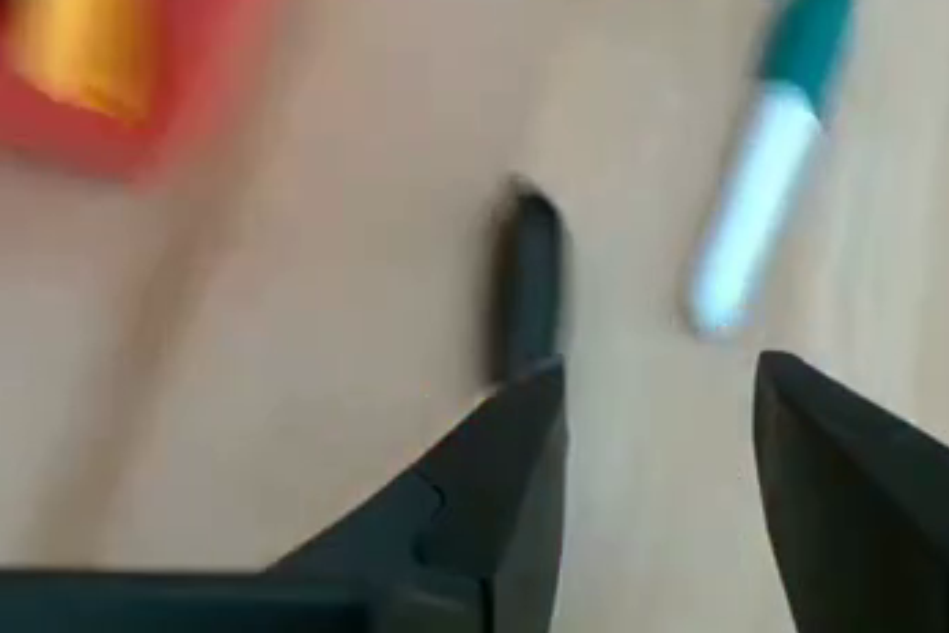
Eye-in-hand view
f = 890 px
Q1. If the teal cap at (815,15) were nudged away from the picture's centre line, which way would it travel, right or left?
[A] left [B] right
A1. B

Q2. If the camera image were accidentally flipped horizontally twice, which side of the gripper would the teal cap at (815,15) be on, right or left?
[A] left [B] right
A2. B

